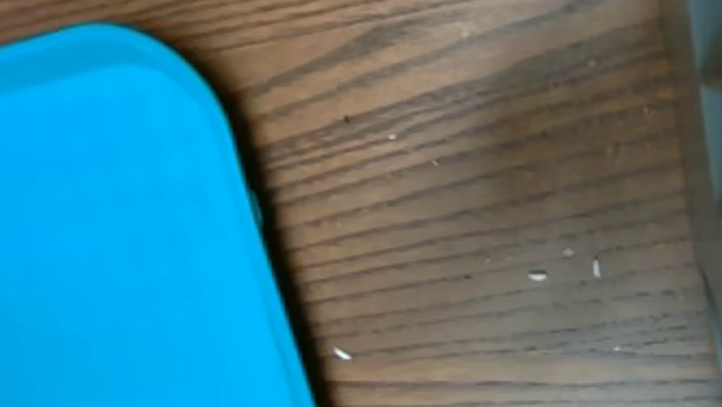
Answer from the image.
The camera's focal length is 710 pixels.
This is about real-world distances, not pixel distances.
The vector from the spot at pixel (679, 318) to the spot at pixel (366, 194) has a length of 114 mm.
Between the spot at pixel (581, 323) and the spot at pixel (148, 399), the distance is 180 mm.
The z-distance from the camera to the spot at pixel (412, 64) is 233 mm.
